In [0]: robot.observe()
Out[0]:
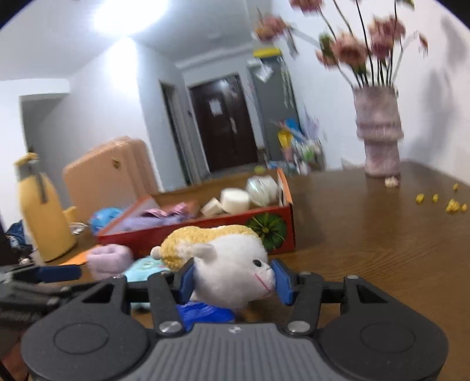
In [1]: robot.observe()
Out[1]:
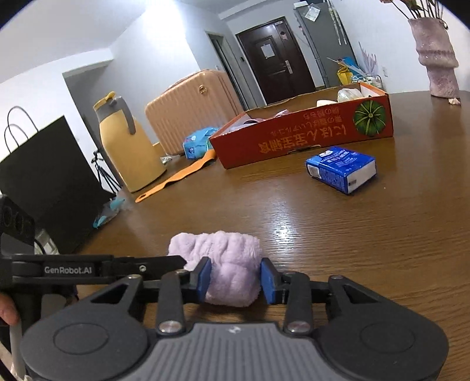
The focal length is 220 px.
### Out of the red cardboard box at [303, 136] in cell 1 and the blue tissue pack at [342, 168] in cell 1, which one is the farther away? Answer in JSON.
{"estimate": "red cardboard box"}

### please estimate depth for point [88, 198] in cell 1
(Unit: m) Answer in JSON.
{"estimate_m": 0.50}

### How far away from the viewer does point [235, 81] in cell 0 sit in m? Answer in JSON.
{"estimate_m": 4.11}

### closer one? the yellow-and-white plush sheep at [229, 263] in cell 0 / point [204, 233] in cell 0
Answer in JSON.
{"estimate": "yellow-and-white plush sheep at [229, 263] in cell 0"}

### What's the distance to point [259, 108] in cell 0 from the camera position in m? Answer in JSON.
{"estimate_m": 2.77}

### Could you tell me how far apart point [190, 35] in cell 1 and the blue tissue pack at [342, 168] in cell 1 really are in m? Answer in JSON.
{"estimate_m": 3.32}

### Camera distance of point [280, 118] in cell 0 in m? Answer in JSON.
{"estimate_m": 2.78}

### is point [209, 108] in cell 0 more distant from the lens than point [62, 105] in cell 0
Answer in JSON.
{"estimate": true}

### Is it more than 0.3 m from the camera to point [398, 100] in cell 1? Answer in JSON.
{"estimate": true}

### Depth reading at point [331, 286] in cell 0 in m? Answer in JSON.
{"estimate_m": 0.09}

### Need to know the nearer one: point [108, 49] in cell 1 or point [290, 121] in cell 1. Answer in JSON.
{"estimate": "point [290, 121] in cell 1"}

